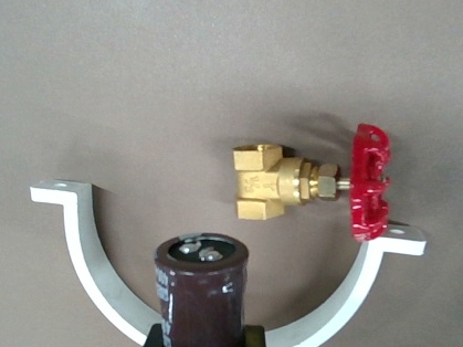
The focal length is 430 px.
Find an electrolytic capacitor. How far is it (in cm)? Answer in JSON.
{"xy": [201, 330], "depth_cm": 13.3}
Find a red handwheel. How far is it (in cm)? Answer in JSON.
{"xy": [369, 183], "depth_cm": 17.1}
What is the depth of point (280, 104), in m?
0.21
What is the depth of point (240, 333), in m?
0.14
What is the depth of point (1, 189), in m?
0.25
